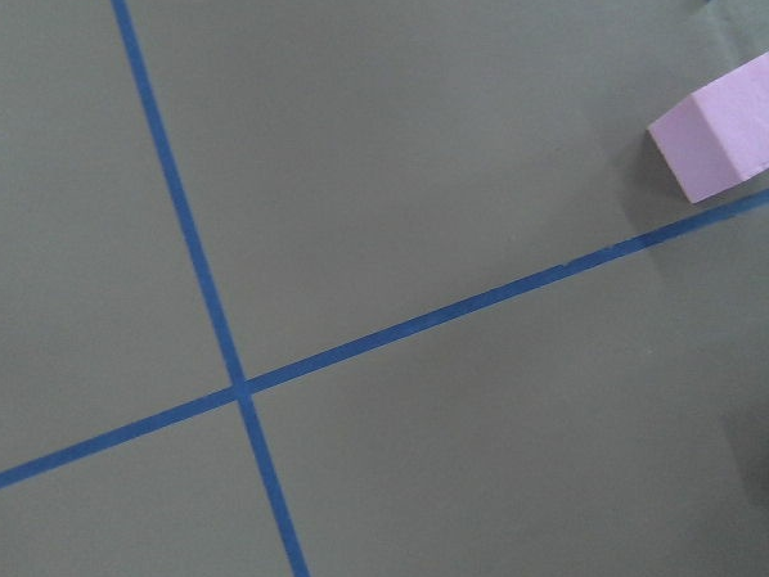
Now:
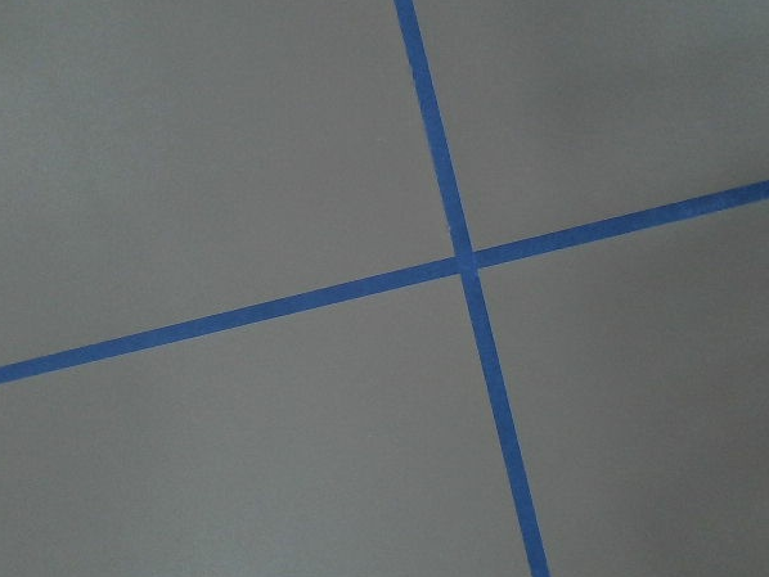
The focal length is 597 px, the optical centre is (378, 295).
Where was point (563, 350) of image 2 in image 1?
[329, 456]
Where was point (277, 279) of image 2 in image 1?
[80, 423]
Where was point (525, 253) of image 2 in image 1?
[289, 378]
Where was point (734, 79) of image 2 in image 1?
[434, 226]
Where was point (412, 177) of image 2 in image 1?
[190, 325]
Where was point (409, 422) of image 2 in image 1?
[206, 536]
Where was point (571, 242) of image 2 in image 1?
[325, 365]
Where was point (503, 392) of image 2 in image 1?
[283, 499]
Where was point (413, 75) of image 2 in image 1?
[184, 242]
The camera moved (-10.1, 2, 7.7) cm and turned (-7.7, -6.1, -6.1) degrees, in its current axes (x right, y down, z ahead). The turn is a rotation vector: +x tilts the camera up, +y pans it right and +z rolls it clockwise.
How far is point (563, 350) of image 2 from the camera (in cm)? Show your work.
In image 1: (329, 456)
Lens distortion: small
With the camera's turn undone = (329, 456) rotated by (7.7, 6.1, 6.1) degrees = (381, 369)
Parallax in x = 381 - 563 = -182 px
Pixels from centre = 381 - 378 = 3 px
Depth = (focal length · move right - pixels from centre · move ahead) / parallax = (597 · (-10.1) - 3 · 7.7) / (-182) = (-6029.7 - 23.1) / (-182) = -6052.8 / (-182) = 33.3 cm
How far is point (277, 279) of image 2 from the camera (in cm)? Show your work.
In image 1: (80, 423)
Lens distortion: small
With the camera's turn undone = (80, 423) rotated by (7.7, 6.1, 6.1) degrees = (153, 310)
Parallax in x = 153 - 277 = -124 px
Pixels from centre = 153 - 378 = -225 px
Depth = (focal length · move right - pixels from centre · move ahead) / parallax = (597 · (-10.1) - (-225) · 7.7) / (-124) = (-6029.7 - (-1732.5)) / (-124) = -4297.2 / (-124) = 34.7 cm
